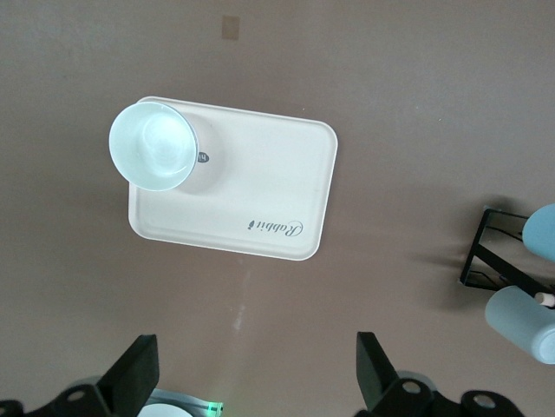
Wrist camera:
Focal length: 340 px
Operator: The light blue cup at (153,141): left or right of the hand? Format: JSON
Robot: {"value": "left"}
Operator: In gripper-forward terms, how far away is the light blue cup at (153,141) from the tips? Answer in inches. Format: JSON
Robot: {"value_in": 13}
